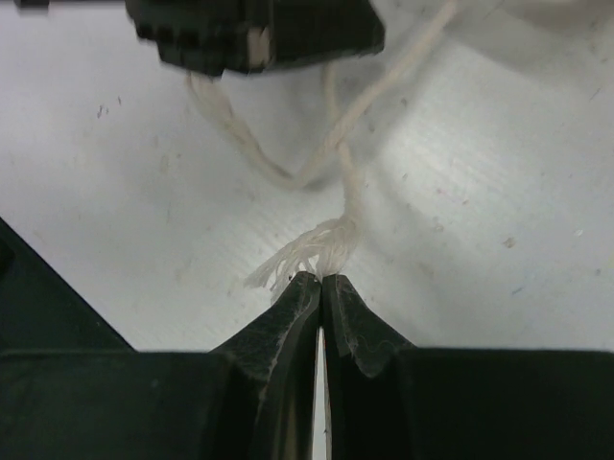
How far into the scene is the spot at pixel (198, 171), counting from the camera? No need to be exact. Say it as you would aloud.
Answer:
Twenty-six centimetres.
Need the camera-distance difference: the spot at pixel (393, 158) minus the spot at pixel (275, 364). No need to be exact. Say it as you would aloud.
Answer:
Sixteen centimetres.
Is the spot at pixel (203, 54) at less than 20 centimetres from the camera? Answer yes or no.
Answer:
Yes.
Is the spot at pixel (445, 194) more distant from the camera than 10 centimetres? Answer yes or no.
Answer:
Yes.
